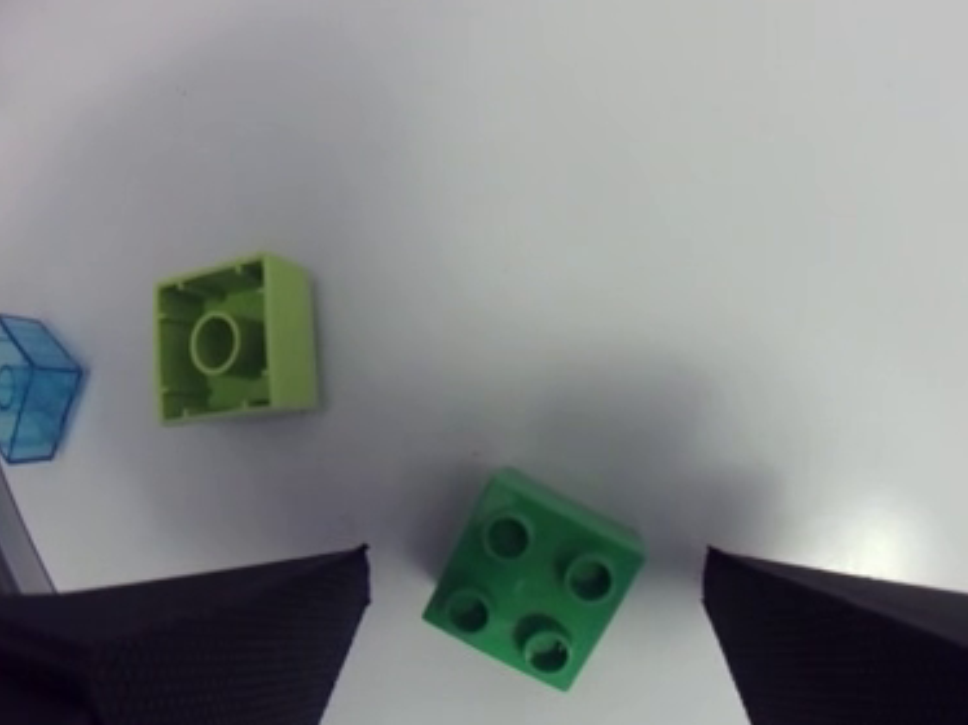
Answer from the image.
Width across the green brick near (547, 560), please.
A: 3.1cm
B: 1.7cm
A
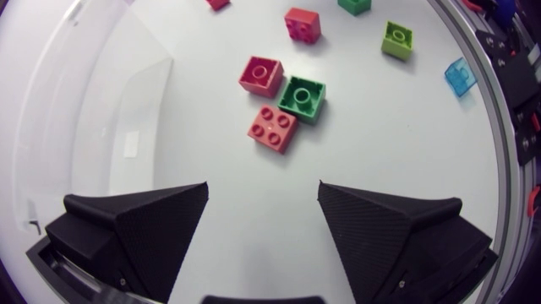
Width across the red duplo brick near (275, 125), please.
A: 1.7cm
B: 3.5cm
B
